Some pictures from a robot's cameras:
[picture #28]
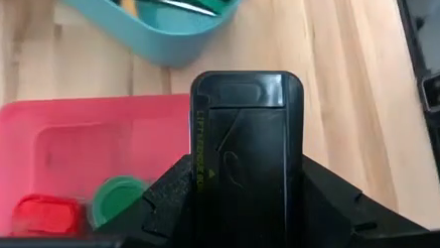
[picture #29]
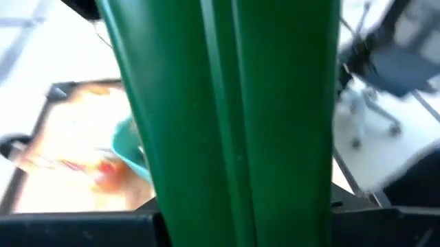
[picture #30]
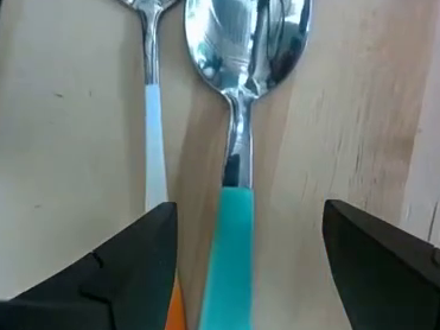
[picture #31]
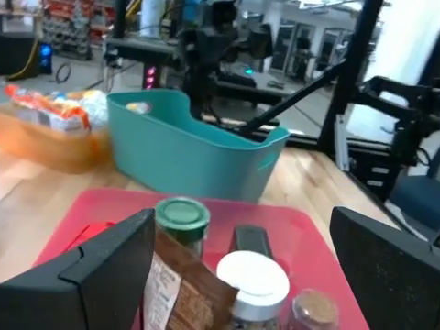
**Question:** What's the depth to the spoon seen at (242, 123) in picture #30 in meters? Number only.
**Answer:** 0.117

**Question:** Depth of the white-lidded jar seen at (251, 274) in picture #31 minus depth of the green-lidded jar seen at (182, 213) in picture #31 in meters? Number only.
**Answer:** -0.045

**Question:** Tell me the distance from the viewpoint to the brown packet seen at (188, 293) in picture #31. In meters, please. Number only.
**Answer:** 0.162

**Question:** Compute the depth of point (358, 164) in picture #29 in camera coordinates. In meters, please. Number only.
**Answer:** 1.514

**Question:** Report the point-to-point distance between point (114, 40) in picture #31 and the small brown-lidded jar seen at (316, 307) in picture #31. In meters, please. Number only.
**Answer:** 1.188

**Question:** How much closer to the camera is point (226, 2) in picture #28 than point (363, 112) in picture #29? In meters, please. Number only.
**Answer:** 1.293

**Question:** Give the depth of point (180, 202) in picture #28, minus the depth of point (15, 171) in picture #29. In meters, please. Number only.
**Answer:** -0.405

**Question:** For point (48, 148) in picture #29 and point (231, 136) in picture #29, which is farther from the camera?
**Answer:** point (48, 148) in picture #29

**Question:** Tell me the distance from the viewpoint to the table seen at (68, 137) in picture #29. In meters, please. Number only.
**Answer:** 0.477

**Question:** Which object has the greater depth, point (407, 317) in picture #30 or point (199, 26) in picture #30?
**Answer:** point (199, 26) in picture #30

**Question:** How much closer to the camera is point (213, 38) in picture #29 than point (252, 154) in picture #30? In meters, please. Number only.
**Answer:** 0.070

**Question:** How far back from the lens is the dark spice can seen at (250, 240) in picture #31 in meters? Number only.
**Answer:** 0.253

